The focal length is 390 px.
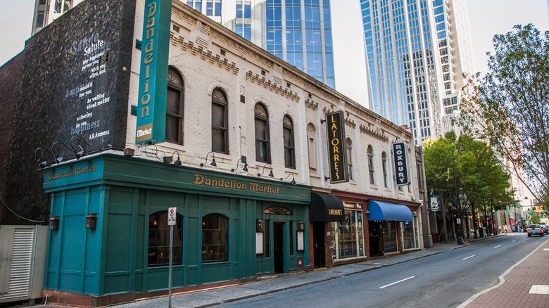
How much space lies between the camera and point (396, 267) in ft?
66.7

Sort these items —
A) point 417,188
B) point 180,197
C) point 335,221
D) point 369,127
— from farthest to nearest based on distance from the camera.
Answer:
point 417,188 → point 369,127 → point 335,221 → point 180,197

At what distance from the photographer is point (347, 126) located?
25.0 meters

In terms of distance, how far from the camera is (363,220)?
24719 mm

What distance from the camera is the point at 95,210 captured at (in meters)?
11.3

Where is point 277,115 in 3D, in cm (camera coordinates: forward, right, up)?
(1912, 15, 186)

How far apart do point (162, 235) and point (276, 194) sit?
6.15m

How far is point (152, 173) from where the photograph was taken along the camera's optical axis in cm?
1238

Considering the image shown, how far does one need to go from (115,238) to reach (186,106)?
5259 millimetres

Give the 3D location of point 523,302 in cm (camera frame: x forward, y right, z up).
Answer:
(942, 594, -355)

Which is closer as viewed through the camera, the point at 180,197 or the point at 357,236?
the point at 180,197

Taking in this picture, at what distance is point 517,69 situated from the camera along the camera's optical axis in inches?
568

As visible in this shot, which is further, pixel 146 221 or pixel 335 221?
pixel 335 221

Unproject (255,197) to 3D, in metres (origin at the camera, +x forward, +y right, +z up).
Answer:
(16.30, -0.80, -1.82)

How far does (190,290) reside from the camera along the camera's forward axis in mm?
13148

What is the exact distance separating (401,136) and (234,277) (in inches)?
895

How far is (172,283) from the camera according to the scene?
12656 millimetres

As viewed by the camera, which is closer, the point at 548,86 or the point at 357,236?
the point at 548,86

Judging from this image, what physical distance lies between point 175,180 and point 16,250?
502 cm

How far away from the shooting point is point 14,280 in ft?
37.8

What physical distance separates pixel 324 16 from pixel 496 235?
48.1 m

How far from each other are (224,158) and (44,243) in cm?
662

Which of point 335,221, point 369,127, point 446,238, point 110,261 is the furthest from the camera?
point 446,238
